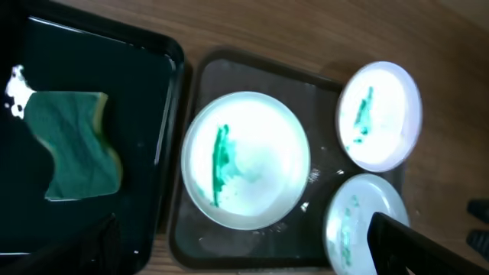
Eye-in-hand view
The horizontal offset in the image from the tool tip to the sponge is 172 millimetres to the left.
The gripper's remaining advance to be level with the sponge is 152 millimetres.
